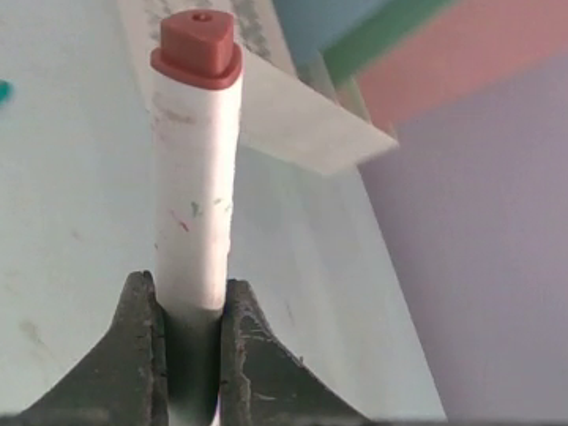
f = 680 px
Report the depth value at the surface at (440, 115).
35.3 inches
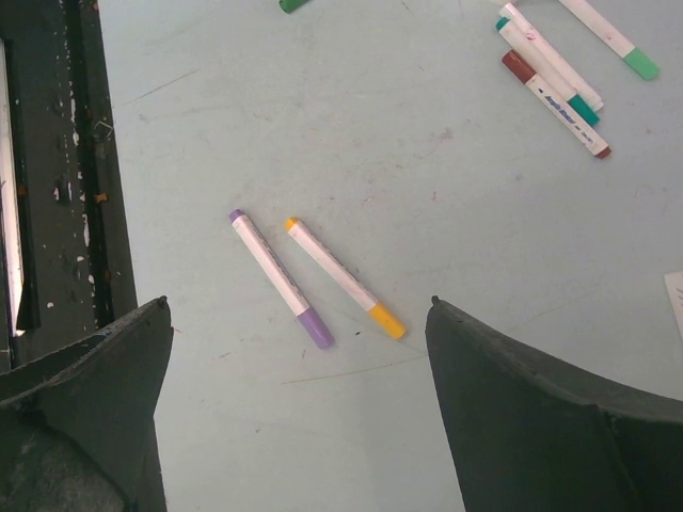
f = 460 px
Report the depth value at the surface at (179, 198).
13.6 inches
